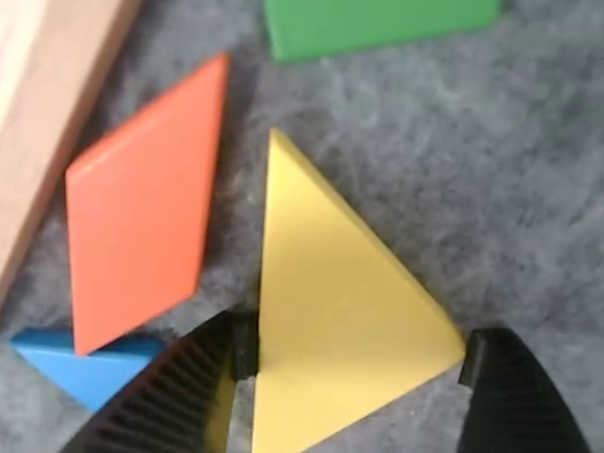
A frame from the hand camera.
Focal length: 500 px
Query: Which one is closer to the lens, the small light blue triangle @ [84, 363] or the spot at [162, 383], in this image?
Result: spot at [162, 383]
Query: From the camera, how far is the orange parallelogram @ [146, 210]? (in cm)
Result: 9.6
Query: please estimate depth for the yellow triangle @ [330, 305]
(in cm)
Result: 10.8
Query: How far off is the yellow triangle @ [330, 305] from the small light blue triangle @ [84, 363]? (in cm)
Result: 6.2
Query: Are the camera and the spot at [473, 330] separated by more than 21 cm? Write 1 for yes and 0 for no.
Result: 0
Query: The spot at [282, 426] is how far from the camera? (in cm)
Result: 12.7
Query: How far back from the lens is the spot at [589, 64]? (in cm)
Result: 9.1
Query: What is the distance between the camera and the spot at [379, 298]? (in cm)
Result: 10.7
